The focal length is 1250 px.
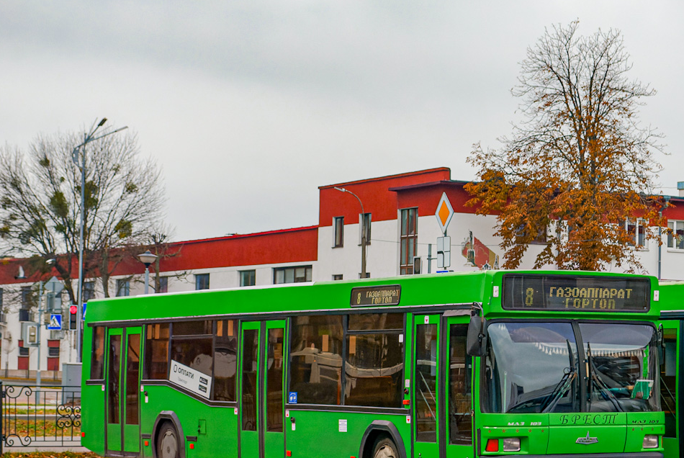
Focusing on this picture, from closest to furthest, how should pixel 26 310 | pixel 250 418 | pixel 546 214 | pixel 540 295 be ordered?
pixel 540 295 → pixel 250 418 → pixel 546 214 → pixel 26 310

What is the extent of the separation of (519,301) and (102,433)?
9582 millimetres

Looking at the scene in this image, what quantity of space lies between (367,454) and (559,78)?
3553 cm

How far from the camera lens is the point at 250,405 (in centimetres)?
1719

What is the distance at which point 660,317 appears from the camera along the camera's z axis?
616 inches

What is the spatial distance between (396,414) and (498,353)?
1789 mm

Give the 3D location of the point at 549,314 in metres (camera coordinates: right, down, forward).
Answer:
(2.28, 0.94, 13.64)

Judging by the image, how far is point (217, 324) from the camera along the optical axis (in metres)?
18.0

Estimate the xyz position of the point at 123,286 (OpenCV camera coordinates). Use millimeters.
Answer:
(-12646, 3365, 72897)

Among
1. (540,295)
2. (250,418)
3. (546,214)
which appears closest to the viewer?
(540,295)

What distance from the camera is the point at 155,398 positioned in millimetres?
19336

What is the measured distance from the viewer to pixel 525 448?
43.0 ft

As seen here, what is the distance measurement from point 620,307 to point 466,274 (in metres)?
1.82

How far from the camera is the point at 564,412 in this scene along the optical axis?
525 inches

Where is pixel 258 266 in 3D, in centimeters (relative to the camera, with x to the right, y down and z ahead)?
(-458, 207, 6849)

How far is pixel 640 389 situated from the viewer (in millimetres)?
13881

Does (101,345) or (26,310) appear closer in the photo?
(101,345)

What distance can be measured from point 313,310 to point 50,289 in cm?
2597

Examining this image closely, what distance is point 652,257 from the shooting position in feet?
202

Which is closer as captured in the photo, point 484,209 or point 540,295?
point 540,295

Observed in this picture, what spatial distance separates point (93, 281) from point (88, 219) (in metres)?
4.03

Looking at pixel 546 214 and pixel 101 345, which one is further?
pixel 546 214

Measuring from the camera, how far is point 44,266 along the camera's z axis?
64.8 metres
